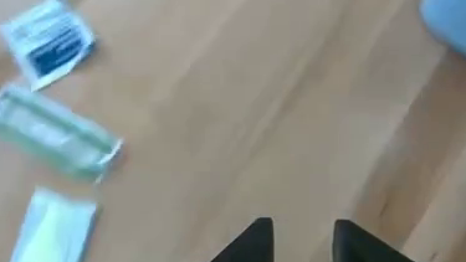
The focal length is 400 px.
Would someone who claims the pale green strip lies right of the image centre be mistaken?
yes
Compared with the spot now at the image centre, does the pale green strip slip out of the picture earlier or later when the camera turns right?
earlier
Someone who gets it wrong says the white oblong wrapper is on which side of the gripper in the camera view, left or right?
right
